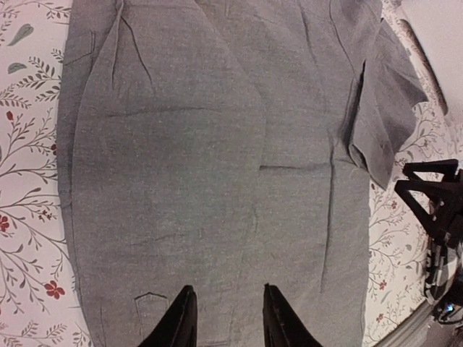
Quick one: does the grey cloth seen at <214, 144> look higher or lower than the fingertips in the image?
Higher
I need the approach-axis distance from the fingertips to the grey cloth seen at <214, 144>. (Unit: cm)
14.0 centimeters
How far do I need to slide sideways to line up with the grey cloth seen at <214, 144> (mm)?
Left: 14 millimeters
